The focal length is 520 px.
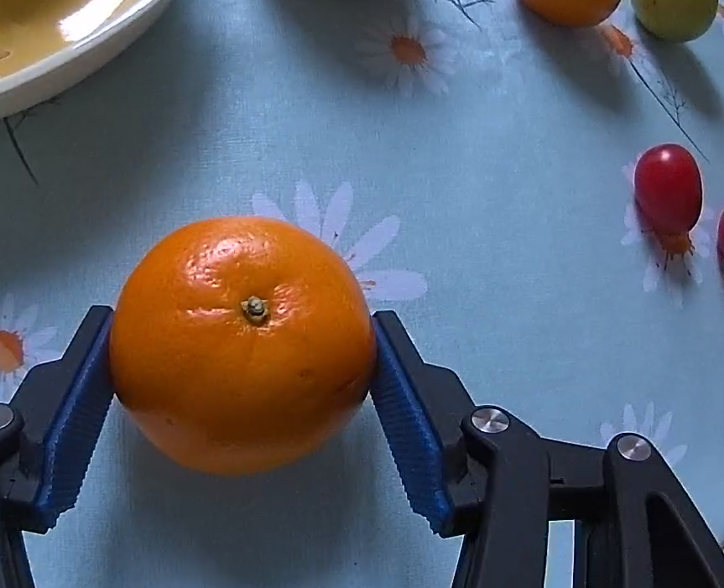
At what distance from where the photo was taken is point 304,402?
9.5cm

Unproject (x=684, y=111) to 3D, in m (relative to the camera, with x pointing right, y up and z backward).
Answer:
(0.173, 0.080, -0.219)

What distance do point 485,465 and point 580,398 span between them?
0.091 metres

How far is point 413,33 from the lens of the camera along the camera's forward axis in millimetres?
186

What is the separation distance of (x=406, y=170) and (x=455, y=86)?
4.6 cm

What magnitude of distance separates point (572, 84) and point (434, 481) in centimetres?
18.6

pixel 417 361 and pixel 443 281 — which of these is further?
pixel 443 281

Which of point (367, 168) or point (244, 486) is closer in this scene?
point (244, 486)

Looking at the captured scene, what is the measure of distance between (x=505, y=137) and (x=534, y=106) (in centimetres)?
2.5

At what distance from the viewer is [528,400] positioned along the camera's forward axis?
0.501 ft

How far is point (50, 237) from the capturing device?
5.13 inches

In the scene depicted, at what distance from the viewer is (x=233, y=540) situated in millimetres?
121

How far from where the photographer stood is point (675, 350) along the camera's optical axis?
173 mm

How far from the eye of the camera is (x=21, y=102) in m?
0.118

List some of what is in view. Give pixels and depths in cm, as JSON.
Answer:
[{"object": "daisy-print table", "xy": [164, 110], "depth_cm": 15.1}]

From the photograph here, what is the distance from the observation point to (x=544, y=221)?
174 millimetres

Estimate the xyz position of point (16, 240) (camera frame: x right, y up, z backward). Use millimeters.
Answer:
(-100, 12, -127)

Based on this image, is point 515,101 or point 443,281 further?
point 515,101
